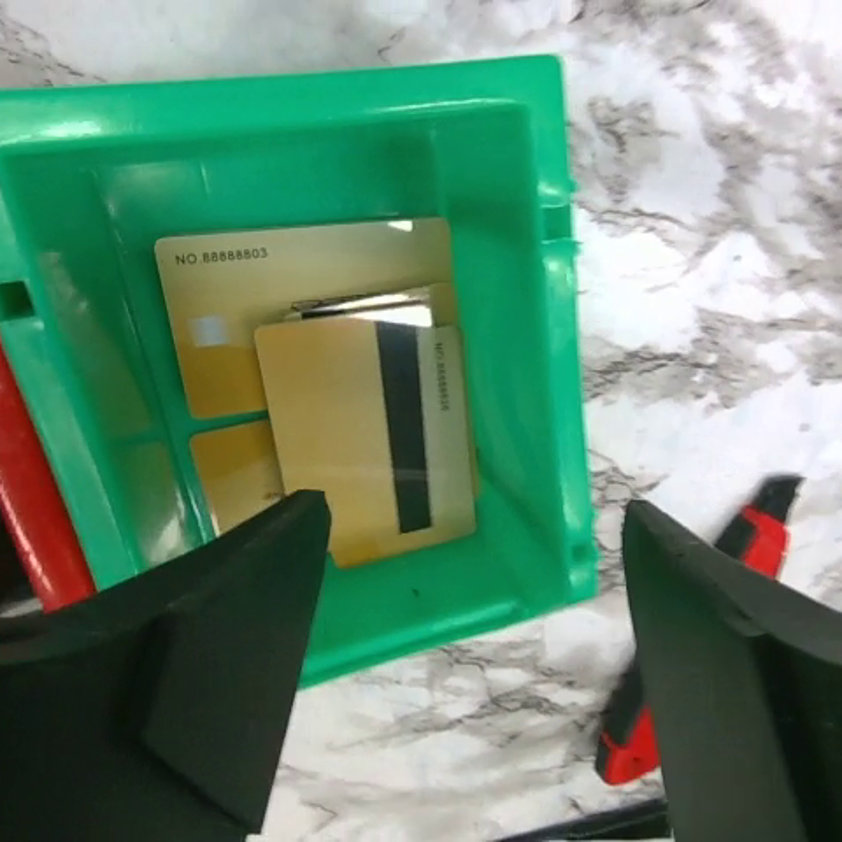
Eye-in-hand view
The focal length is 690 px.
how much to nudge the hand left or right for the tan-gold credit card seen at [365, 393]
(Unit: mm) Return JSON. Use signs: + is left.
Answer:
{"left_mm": 36}
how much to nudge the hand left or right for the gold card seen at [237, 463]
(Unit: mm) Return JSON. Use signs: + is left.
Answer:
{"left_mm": 78}
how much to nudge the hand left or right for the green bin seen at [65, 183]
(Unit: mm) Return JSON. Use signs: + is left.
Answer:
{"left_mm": 94}
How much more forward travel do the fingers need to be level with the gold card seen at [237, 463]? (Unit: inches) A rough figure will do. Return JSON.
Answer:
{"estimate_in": 2}
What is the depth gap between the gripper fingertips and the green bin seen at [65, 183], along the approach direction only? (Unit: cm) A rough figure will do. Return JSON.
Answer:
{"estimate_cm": 6}
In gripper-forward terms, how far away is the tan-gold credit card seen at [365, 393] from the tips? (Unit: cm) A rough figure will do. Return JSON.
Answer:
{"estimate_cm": 7}
